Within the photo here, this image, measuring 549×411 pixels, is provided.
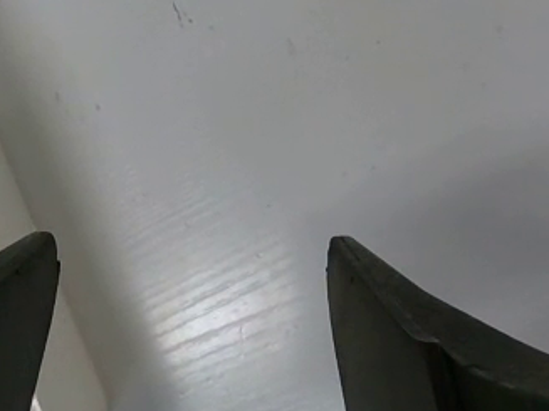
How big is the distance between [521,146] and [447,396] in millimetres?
202

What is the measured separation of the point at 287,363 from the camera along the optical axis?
272 mm

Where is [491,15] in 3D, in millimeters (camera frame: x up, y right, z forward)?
(75, 85, 263)

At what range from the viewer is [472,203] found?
0.261 m

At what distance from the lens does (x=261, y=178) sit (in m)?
0.279

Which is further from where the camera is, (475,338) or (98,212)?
(98,212)

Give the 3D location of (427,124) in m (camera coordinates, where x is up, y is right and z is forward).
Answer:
(0.032, 0.060, 0.266)

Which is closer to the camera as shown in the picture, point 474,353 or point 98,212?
point 474,353

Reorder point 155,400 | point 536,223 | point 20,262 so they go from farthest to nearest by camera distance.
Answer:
1. point 155,400
2. point 536,223
3. point 20,262

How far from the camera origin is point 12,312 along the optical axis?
11.7cm

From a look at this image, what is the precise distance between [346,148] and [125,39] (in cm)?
11.4

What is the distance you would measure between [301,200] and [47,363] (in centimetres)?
11.9

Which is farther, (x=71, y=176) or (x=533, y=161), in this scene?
(x=71, y=176)

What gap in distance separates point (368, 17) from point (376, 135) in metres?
0.050

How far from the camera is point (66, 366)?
266mm

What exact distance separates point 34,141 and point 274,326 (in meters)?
0.142

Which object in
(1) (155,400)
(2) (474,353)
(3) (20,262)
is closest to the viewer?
(2) (474,353)

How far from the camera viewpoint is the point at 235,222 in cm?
28.0

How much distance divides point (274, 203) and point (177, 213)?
43 millimetres

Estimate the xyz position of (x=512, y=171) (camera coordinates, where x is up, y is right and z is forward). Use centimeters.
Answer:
(1.3, 9.0, 25.9)

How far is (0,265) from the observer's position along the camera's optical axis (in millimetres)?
116

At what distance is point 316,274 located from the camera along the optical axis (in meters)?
0.272

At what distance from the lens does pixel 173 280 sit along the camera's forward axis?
284mm
